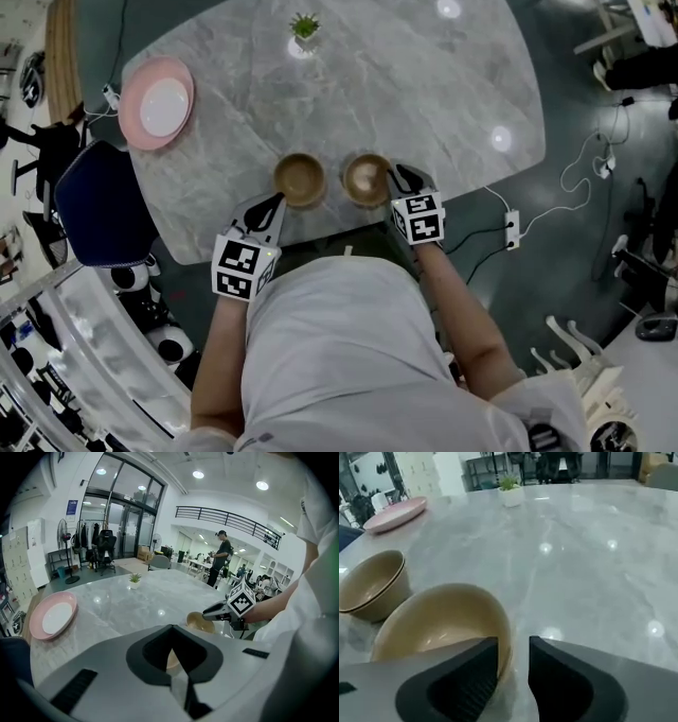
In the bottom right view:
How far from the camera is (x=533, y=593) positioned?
0.645ft

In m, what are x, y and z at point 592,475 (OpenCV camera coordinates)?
(1.801, -2.305, 2.766)

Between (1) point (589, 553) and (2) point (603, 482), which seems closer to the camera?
(1) point (589, 553)

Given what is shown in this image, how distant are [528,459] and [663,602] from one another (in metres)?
3.680

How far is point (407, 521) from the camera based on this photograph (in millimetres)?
459

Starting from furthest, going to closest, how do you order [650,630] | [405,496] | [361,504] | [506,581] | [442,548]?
[405,496]
[361,504]
[442,548]
[506,581]
[650,630]

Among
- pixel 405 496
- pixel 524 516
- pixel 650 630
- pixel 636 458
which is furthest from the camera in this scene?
pixel 405 496

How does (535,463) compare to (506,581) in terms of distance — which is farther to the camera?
(535,463)

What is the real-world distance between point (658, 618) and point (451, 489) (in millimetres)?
3429

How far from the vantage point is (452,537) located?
32.9cm

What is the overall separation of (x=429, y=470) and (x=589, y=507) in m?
3.426

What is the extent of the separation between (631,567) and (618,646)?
0.382 feet

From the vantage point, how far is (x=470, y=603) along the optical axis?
15.9cm

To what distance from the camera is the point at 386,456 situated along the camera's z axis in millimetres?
2764

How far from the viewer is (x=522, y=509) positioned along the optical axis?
36.6 centimetres

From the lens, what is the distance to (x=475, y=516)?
38.6 centimetres

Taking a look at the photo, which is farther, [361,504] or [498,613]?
[361,504]

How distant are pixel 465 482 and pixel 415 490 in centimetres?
118.7

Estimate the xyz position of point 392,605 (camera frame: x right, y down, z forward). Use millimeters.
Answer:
(-141, 26, 183)

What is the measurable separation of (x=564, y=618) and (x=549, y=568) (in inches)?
3.01

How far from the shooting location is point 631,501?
320 millimetres

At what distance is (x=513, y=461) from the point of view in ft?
8.061

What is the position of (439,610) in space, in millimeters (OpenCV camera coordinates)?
(-69, 25, 164)
